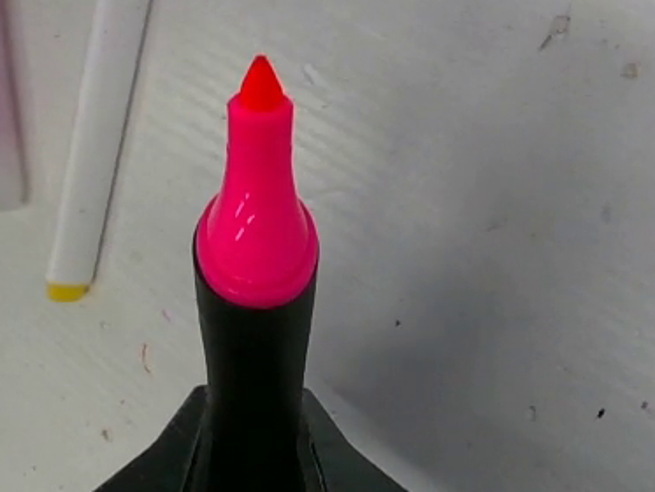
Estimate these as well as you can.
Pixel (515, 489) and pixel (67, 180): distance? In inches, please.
5.2 inches
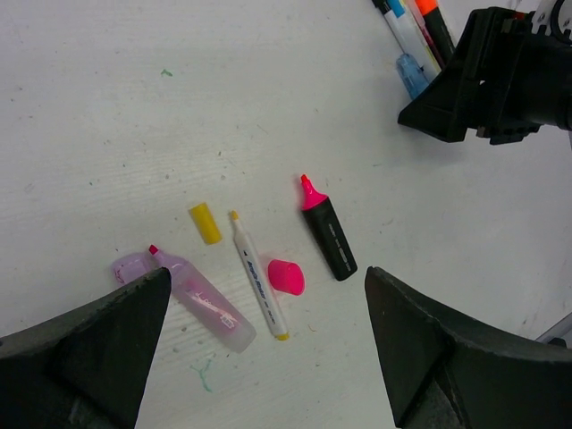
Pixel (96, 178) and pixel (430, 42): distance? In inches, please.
14.6 inches
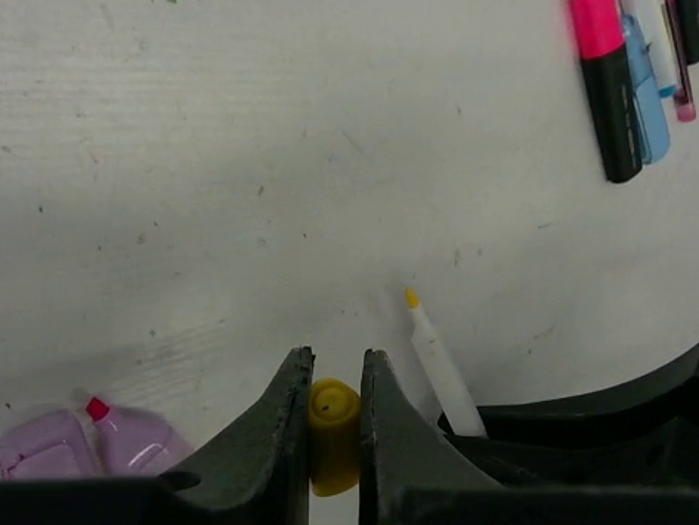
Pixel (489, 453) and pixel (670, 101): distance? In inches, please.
10.3 inches
